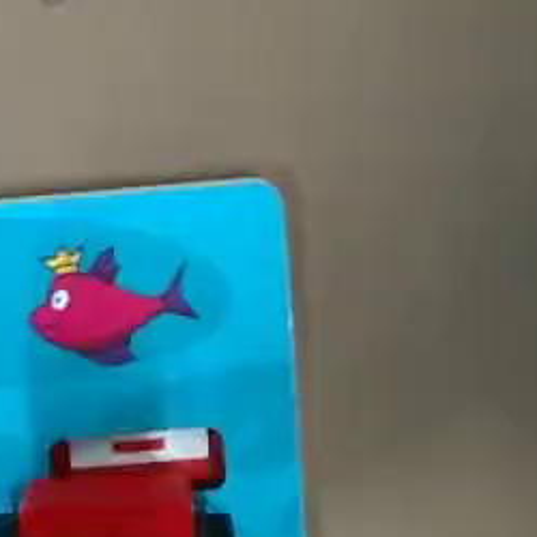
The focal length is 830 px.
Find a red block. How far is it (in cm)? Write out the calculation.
Pixel: (106, 518)
Endpoints: (19, 521), (193, 516)
Apparent size = √((193 − 19)² + (521 − 516)²) = 174 px
Real size ≈ 3.1 cm
Depth = focal length × real size / apparent size = 830 × 3.1 / 174 = 14.8 cm
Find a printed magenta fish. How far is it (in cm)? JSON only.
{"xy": [93, 318], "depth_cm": 15.6}
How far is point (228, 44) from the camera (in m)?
0.15
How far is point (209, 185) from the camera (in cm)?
15.1
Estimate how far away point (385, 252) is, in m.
0.16
